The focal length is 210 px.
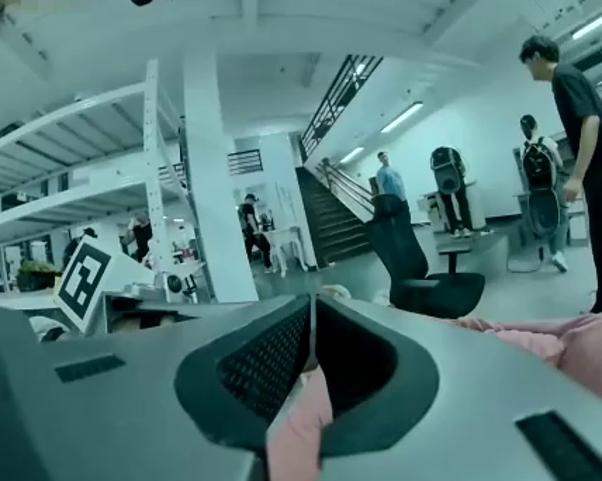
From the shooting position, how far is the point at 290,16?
1.266m

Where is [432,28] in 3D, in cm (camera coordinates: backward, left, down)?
(-141.2, -154.9, -240.5)

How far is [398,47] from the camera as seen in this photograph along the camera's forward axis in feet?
5.393

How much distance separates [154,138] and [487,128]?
3633mm

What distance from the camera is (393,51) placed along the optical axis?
5.461 feet

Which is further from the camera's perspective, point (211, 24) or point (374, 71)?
point (374, 71)

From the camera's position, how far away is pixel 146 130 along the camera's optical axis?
0.765 metres

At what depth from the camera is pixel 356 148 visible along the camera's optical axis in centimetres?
407.3

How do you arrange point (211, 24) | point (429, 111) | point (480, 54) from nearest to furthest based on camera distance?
point (211, 24) < point (480, 54) < point (429, 111)

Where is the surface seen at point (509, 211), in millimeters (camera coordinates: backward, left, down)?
(-2181, -2918, -248)

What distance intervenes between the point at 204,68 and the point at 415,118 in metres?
3.460

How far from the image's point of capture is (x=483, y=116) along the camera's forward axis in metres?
1.987

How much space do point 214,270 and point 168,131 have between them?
1005 millimetres

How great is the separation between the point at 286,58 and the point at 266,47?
37.19 inches

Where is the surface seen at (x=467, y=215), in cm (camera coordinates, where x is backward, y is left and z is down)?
(-254.2, -240.1, -25.5)

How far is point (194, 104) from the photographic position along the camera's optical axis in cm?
122.7

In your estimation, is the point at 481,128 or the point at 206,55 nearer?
the point at 206,55

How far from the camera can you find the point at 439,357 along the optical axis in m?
0.060

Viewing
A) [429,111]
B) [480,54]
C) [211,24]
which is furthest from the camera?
[429,111]

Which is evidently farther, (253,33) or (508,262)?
(508,262)

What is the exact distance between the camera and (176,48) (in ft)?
4.168

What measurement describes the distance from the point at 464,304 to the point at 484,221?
233.8cm

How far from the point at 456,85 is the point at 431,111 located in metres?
0.630
